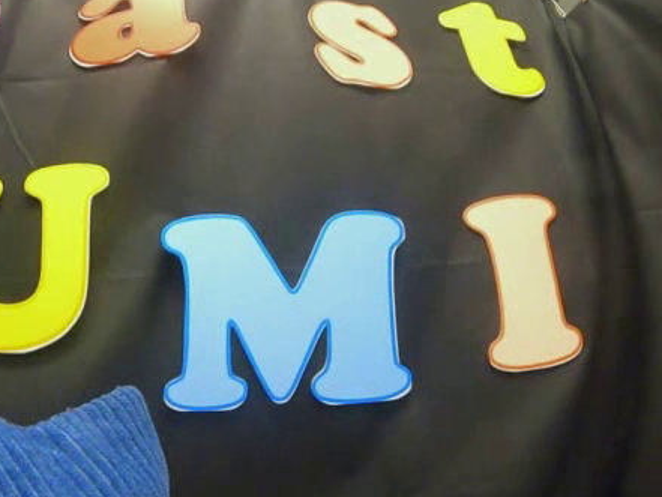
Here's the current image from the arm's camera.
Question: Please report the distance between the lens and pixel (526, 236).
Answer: The estimated depth of pixel (526, 236) from the camera is 72.1 cm.

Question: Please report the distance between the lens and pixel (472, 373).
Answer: The estimated depth of pixel (472, 373) from the camera is 64.8 cm.

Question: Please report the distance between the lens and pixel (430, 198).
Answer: The estimated depth of pixel (430, 198) from the camera is 72.0 cm.

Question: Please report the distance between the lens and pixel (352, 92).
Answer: The estimated depth of pixel (352, 92) from the camera is 75.4 cm.

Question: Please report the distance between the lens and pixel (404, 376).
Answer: The estimated depth of pixel (404, 376) from the camera is 63.0 cm.

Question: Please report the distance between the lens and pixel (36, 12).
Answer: The estimated depth of pixel (36, 12) from the camera is 67.7 cm.

